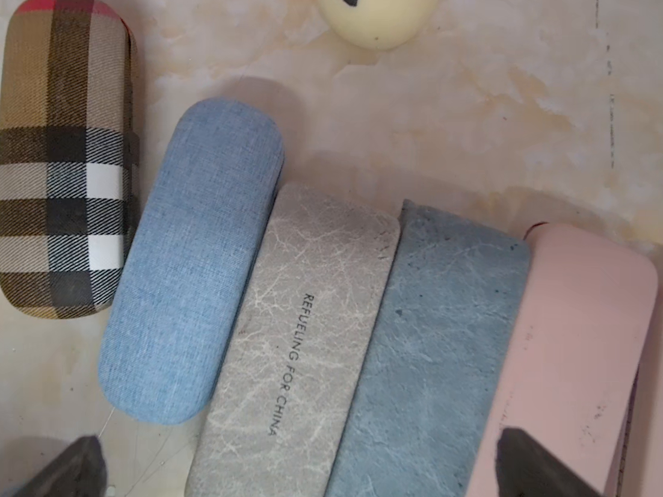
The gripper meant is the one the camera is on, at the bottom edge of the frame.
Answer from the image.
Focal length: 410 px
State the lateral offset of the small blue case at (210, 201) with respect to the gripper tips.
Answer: Close to 4.4 cm to the left.
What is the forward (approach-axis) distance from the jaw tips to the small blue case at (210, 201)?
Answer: The small blue case at (210, 201): 12.9 cm.
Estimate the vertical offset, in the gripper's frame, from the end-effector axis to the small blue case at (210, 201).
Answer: Roughly 1.2 cm up.
